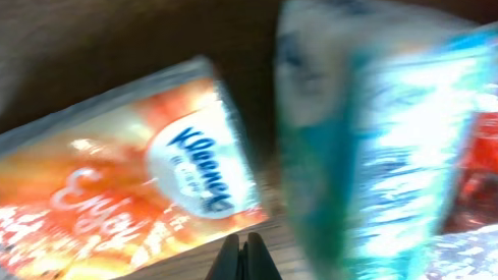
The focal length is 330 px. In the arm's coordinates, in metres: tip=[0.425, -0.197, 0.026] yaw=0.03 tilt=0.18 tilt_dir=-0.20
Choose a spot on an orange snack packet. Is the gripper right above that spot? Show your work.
Orange snack packet: at (124, 185)
Spot straight below the gripper: (239, 230)
Error right in the picture ≈ -0.030 m
Error up in the picture ≈ 0.022 m
Picture right, in the arm's axes = (cos(yaw), sin(yaw)) = (cos(0.03), sin(0.03)) = (1.000, 0.030)
Picture up, in the arm's axes = (-sin(yaw), cos(yaw)) = (-0.030, 1.000)
Move = error right × picture right + error up × picture up = -0.030 × (1.000, 0.030) + 0.022 × (-0.030, 1.000) = (-0.031, 0.021) m
Goal = tip + move = (0.425, -0.197) + (-0.031, 0.021) = (0.394, -0.176) m
Length of the move = √((-0.031)² + 0.021²) = 0.037 m
Lined up (within 0.02 m)? 0.037 ≥ 0.02, so no
